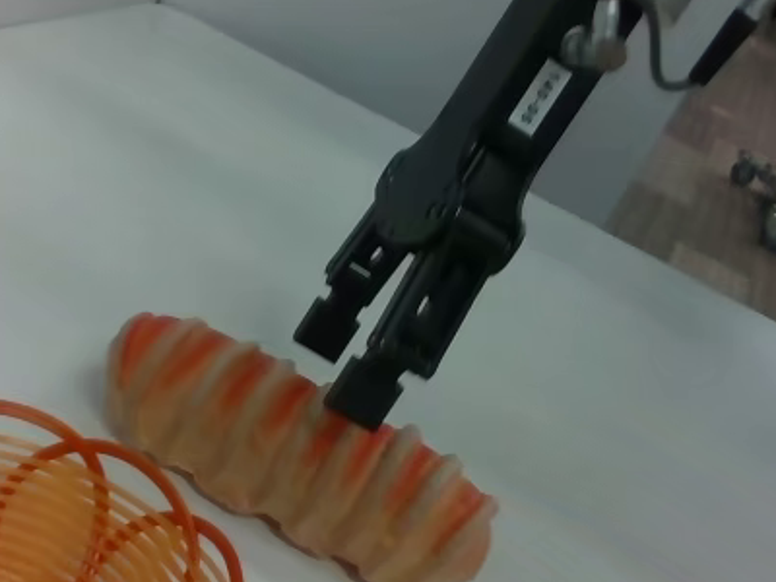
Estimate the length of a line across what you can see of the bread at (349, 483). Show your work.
Actual size ~ 13.5 cm
Opposite edges: (111, 354), (484, 557)
Size in the image = sqrt((484 - 111)**2 + (557 - 354)**2) = 425 px
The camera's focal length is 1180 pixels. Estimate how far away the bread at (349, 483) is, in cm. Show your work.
Distance = focal length * actual size / size in the image = 1180 * 13.5 / 425 = 37.5 cm
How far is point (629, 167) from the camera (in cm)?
82.6
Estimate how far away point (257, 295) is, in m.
0.509
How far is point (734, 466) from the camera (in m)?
0.544
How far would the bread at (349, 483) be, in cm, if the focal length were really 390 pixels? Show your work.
Distance = focal length * actual size / size in the image = 390 * 13.5 / 425 = 12.4 cm
